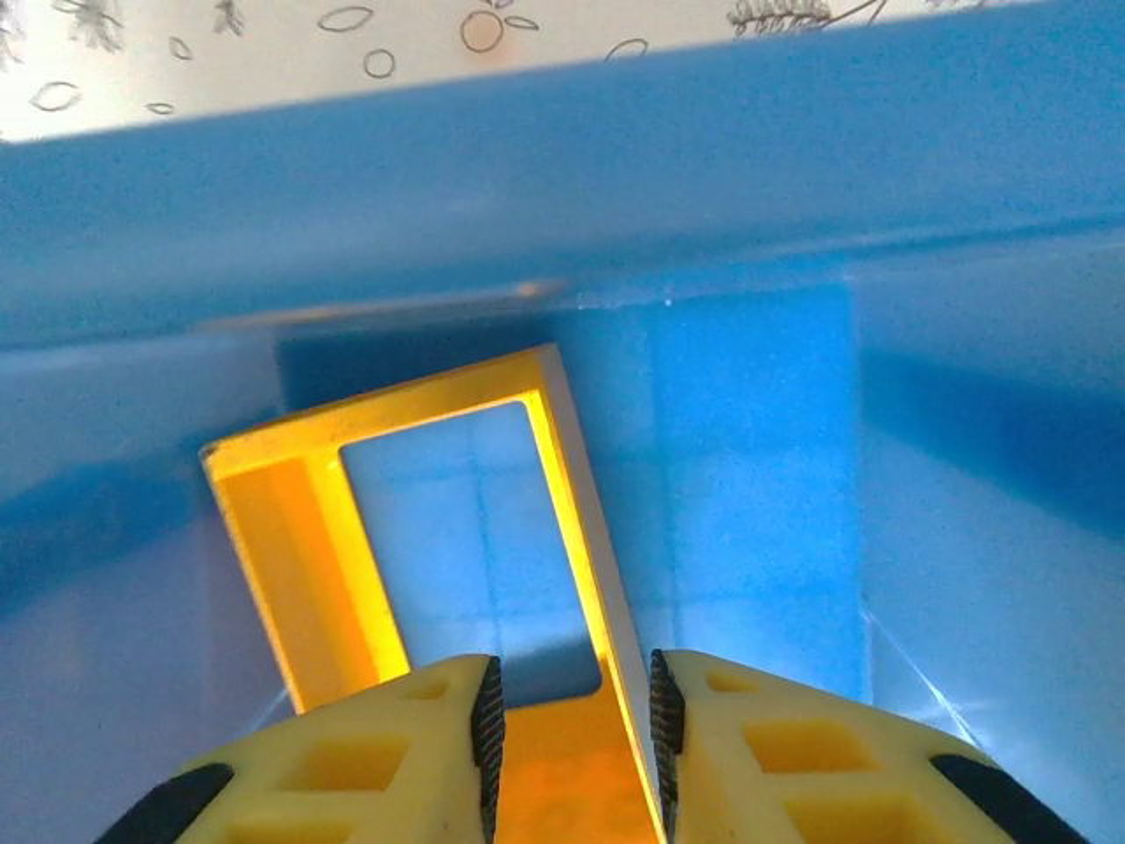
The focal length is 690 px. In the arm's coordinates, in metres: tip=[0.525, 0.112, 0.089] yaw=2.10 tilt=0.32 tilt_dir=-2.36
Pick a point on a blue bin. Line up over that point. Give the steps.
Blue bin: pixel (888, 291)
Going straight down, the gripper lands at: (593, 552)
Error right in the picture ≈ 0.056 m
Error up in the picture ≈ 0.055 m
Picture right, in the arm's axes = (cos(yaw), sin(yaw)) = (cos(2.10), sin(2.10)) = (-0.505, 0.863)
Picture up, in the arm's axes = (-sin(yaw), cos(yaw)) = (-0.863, -0.505)
Move = error right · picture right + error up · picture up = 0.056 · (-0.505, 0.863) + 0.055 · (-0.863, -0.505) = (-0.076, 0.021) m
Target = tip + move = (0.525, 0.112) + (-0.076, 0.021) = (0.449, 0.133) m
Distance to move = √((-0.076)² + 0.021²) = 0.079 m
Lined up before moving (within 0.02 m)? 0.079 ≥ 0.02, so no
